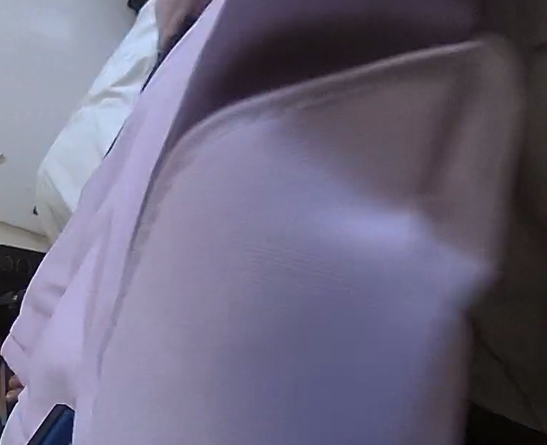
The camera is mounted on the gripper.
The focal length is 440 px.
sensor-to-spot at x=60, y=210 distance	74.8 cm.
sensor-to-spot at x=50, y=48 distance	101.1 cm.
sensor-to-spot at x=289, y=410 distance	5.8 cm.
